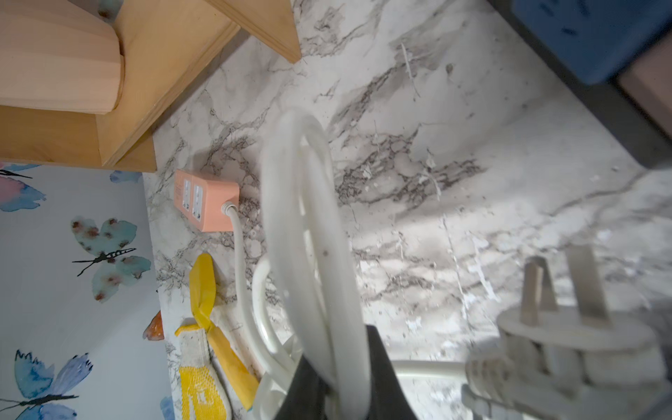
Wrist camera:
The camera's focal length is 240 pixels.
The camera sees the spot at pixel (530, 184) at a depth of 6 inches.
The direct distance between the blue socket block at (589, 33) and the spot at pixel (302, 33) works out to 9 inches.
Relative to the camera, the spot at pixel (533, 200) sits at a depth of 6 inches.
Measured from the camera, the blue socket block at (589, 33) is 4 inches away.
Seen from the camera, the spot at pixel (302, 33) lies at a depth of 10 inches.
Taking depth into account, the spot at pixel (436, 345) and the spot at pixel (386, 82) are 8 inches apart.
